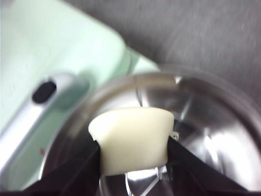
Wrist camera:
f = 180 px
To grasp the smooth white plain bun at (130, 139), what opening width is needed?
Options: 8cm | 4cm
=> 4cm
